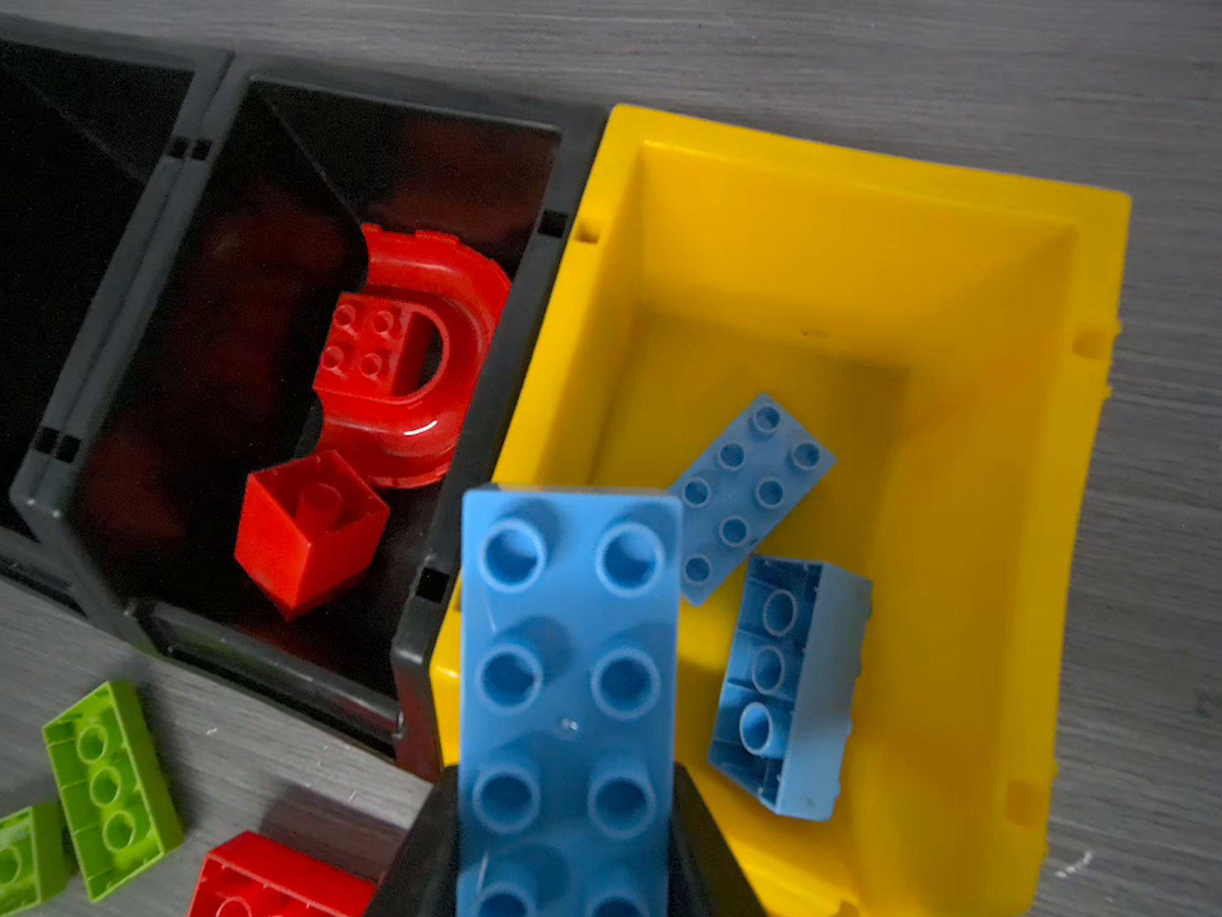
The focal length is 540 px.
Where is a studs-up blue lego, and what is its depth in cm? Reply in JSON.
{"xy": [764, 464], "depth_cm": 17.1}
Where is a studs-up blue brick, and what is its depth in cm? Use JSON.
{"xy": [573, 581], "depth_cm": 7.4}
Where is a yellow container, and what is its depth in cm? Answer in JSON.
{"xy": [892, 291], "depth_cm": 15.4}
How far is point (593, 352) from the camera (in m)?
0.145
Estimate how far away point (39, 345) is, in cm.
22.1
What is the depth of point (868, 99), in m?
0.218
